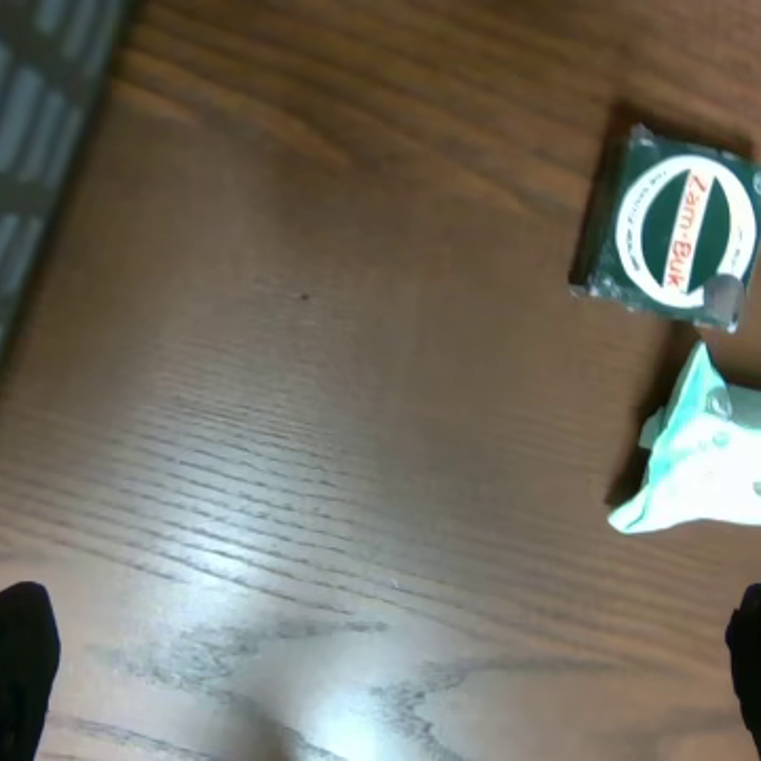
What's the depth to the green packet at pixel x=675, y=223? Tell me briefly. Looking through the camera, the green packet at pixel x=675, y=223 is about 26 cm away.
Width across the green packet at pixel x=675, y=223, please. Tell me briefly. The estimated width of the green packet at pixel x=675, y=223 is 6 cm.
